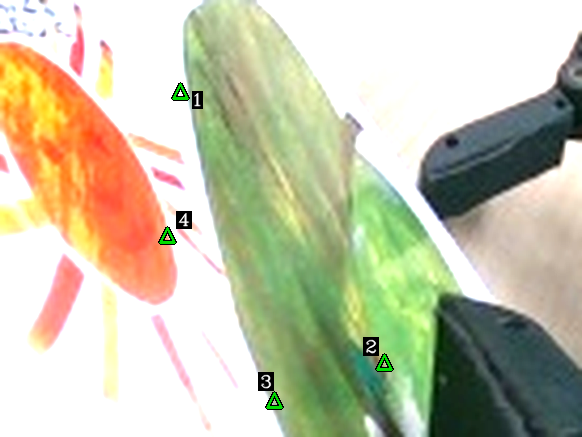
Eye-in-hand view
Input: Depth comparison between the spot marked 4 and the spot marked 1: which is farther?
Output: spot marked 1
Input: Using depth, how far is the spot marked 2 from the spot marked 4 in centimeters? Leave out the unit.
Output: 4.6
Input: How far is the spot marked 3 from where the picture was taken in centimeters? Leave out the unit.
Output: 8.3
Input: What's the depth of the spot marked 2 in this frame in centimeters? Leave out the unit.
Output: 11.7
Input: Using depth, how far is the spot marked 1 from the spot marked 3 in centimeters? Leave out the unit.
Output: 3.7
